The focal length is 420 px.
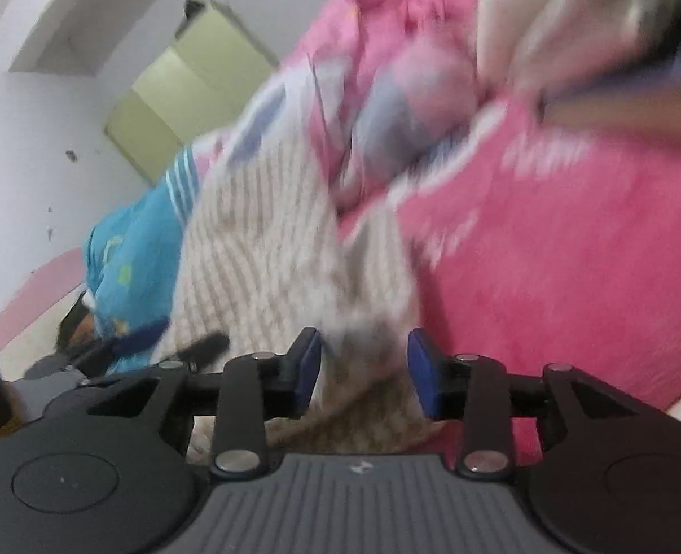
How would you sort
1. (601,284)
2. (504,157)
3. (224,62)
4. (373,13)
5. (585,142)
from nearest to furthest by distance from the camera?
(601,284) → (585,142) → (504,157) → (373,13) → (224,62)

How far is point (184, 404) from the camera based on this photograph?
0.082 m

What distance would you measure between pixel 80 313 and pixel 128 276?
1.701 feet

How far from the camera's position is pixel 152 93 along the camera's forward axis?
2.315 metres

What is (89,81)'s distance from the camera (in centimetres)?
268.9

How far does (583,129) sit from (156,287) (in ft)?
2.551

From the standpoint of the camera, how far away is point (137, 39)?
2.504 meters

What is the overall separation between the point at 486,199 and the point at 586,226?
15.1cm

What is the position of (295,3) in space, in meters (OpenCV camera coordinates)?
(-0.318, -1.777, 2.353)

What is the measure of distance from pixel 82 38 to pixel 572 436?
3.704 metres

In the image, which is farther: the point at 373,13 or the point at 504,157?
the point at 373,13

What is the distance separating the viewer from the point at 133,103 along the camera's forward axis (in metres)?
2.364

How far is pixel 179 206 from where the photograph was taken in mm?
838

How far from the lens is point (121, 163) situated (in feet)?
8.116

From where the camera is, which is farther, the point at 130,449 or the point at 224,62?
the point at 224,62

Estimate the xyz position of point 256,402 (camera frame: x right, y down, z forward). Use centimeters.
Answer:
(-1.6, 2.4, 7.8)

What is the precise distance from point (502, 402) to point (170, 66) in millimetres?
2744

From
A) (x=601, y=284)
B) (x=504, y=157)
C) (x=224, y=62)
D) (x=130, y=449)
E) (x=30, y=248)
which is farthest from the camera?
(x=224, y=62)

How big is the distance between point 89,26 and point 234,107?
5.191 ft

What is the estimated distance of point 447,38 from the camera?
56.6cm

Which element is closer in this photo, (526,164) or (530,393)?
(530,393)

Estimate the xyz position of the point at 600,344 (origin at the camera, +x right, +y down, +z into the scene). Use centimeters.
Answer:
(9.8, 2.7, 13.8)

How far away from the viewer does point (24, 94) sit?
1988mm
